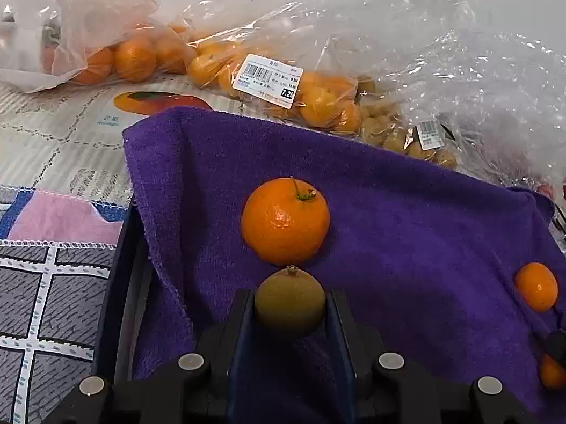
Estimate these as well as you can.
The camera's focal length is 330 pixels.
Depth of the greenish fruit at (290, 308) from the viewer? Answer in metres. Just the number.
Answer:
0.11
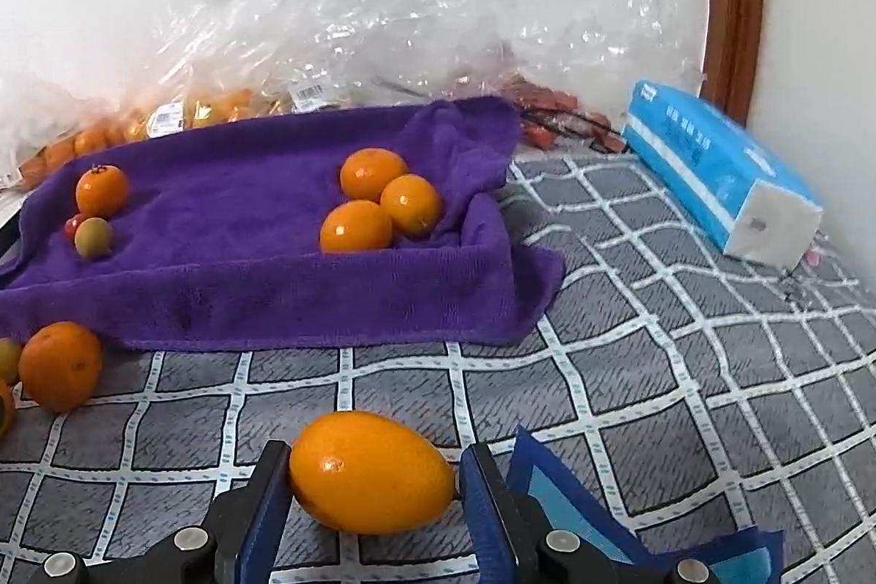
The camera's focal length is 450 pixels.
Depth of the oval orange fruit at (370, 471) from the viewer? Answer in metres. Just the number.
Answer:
0.10
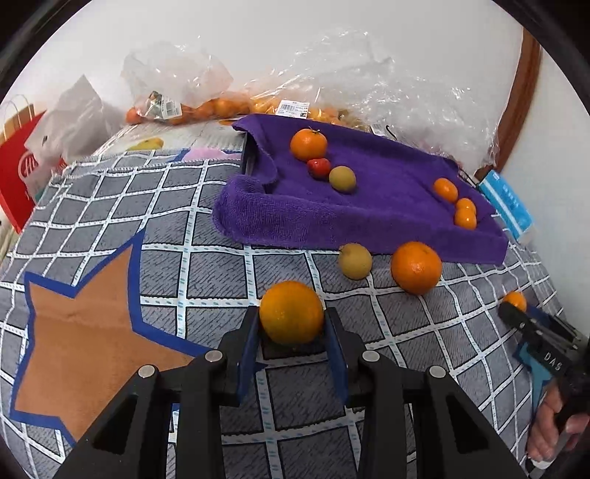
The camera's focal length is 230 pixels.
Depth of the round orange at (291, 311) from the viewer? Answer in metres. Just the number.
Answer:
0.10
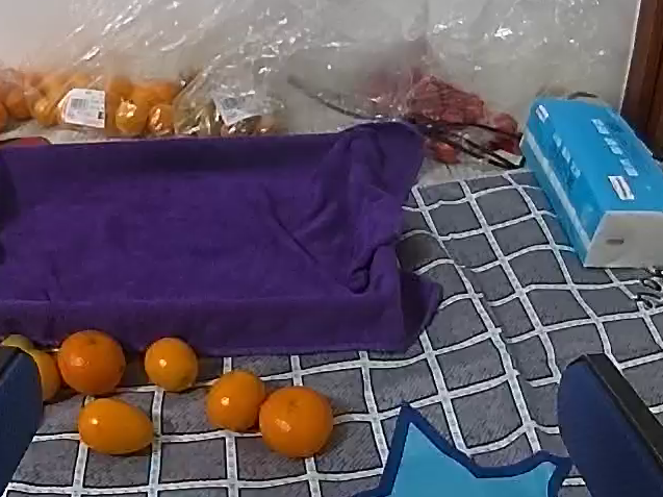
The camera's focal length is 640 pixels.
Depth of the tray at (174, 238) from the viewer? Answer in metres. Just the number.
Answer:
0.48
